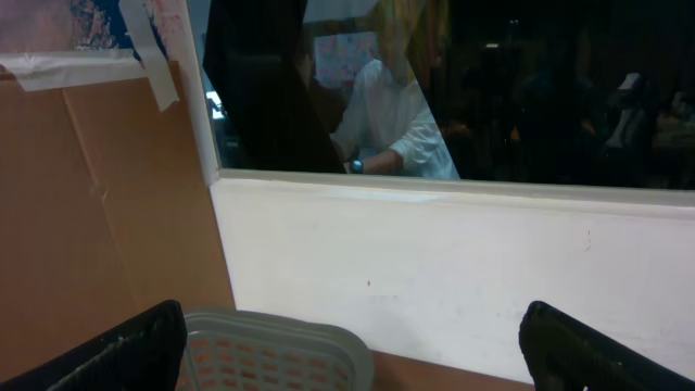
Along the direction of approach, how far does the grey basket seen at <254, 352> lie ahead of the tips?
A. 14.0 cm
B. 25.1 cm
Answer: B
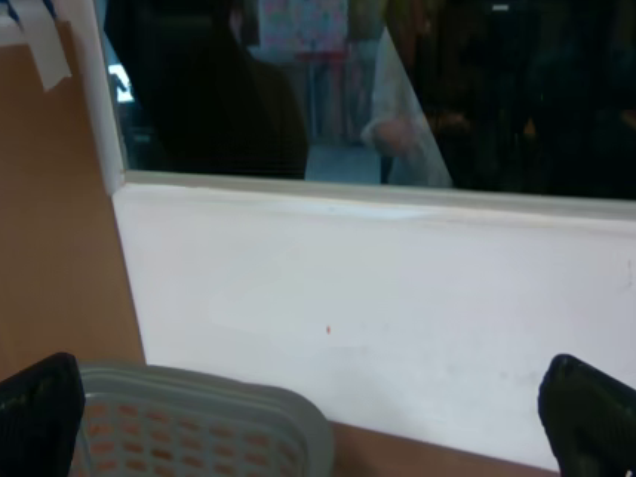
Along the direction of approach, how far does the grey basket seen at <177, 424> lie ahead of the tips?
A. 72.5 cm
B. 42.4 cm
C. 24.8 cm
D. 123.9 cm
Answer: C
